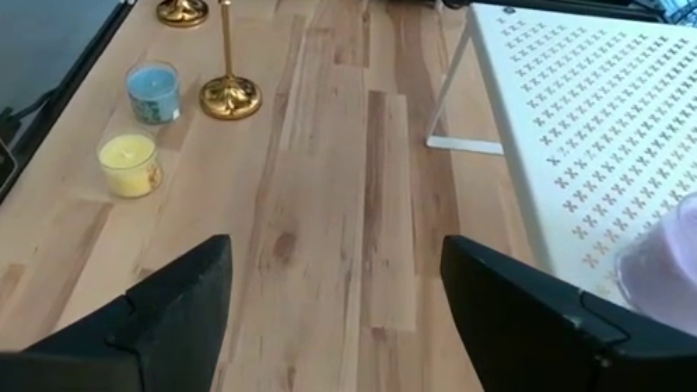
(1) Sweeping your eyes right to left across the picture, which one do you see second, the purple candle seen at (x=680, y=265) or the small blue candle seen at (x=151, y=81)?
Solution: The small blue candle
(2) If a gradient fades the image to black at its top edge, which of the purple candle seen at (x=680, y=265) or the small blue candle seen at (x=151, y=81) would be dimmed more?
Solution: The small blue candle
(3) Suppose scene points in front of the lens get negative z values. Which object's z is the minimum of the two, the small blue candle seen at (x=151, y=81) or the purple candle seen at (x=680, y=265)?
Solution: The small blue candle
(4) Would the purple candle seen at (x=680, y=265) need a longer hook than the small blue candle seen at (x=151, y=81) to pull it in to the camera?
Solution: No
(5) If the small blue candle seen at (x=151, y=81) were pushed a little toward the left edge of the frame, would it get farther from the centre?
Solution: Yes
(6) Reading the image from its top edge downward, does the purple candle seen at (x=680, y=265) come after the small blue candle seen at (x=151, y=81)?
Solution: Yes
